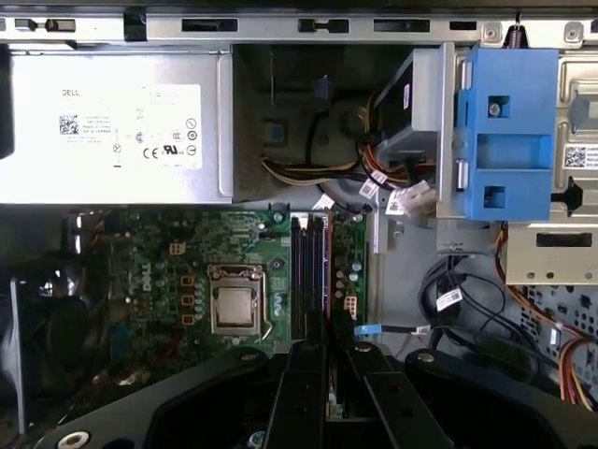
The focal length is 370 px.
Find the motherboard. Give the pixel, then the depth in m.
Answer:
(139, 253), 0.343 m

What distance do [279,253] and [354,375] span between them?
0.788ft

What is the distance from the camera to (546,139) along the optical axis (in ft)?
0.594

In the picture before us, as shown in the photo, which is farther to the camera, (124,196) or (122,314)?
(122,314)

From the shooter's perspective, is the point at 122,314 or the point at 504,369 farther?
the point at 122,314

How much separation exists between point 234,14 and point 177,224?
199 mm

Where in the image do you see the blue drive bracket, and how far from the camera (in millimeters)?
(505, 130), 177 millimeters

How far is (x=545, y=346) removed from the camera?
31.2cm

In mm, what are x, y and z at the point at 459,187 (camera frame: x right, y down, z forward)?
(81, -21, 187)

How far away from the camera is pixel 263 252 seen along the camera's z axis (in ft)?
1.118

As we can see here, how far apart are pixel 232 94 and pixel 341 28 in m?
0.063

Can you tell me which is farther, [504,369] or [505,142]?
[504,369]

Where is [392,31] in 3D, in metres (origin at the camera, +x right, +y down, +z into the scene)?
(0.045, -0.095, 0.177)

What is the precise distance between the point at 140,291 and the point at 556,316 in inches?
14.27

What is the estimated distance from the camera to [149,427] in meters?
0.077

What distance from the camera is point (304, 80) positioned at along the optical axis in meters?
0.191

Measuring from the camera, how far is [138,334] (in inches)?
13.79

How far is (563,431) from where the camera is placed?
72 millimetres

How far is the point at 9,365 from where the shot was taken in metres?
0.207
